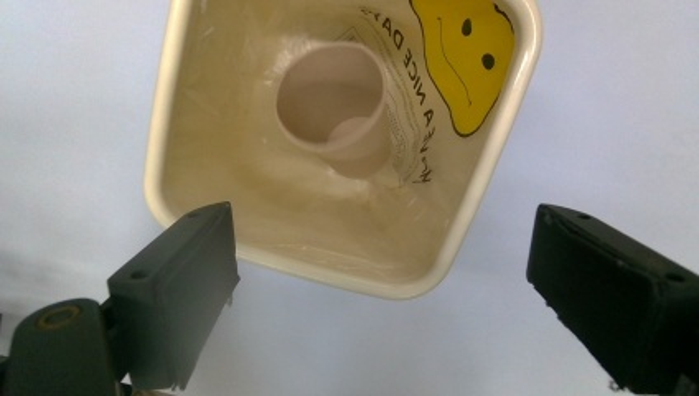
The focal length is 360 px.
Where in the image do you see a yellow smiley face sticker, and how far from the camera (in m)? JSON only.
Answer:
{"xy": [467, 56], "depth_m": 0.194}

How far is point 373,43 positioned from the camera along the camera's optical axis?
0.27m

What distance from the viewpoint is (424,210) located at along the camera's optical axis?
8.65 inches

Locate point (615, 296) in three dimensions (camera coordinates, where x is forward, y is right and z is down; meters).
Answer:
(0.069, 0.052, 0.019)

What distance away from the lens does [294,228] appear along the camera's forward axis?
22.6 centimetres

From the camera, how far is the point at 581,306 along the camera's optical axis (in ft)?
0.26

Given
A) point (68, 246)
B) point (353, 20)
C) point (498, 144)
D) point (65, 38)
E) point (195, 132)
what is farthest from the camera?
point (68, 246)

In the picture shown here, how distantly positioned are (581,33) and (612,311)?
304mm

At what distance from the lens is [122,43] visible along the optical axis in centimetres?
29.3

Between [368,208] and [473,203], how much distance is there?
0.431ft

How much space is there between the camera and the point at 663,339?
6.2cm

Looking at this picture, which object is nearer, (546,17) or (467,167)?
(467,167)

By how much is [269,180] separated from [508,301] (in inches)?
10.18

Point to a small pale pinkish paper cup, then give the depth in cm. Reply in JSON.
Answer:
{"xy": [333, 106], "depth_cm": 29.6}

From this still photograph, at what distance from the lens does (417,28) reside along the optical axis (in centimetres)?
22.1

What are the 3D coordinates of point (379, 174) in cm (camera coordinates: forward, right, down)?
(30.2, 2.6, -2.0)

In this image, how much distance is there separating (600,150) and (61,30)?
46.8 cm

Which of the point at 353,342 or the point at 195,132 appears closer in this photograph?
the point at 195,132

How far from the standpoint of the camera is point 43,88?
0.30m
